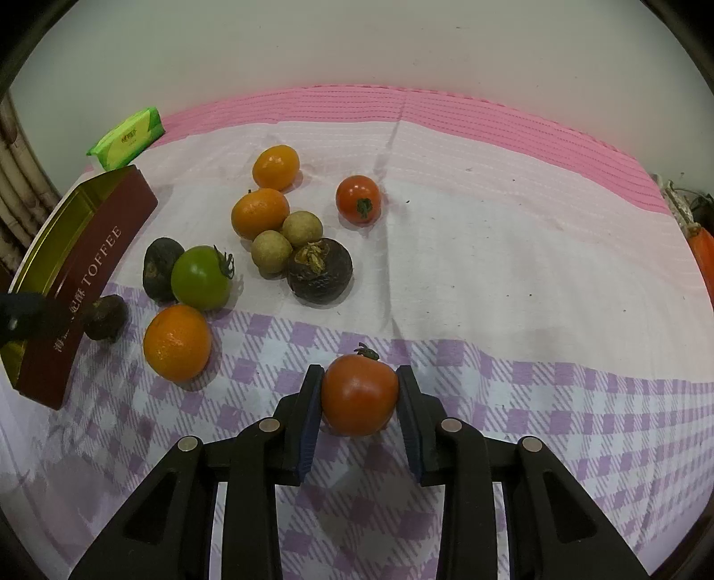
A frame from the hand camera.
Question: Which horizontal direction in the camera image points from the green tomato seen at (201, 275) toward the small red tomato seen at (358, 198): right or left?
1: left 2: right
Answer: 2: right

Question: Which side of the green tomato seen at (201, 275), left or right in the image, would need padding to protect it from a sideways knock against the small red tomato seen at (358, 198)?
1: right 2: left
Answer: 1: right

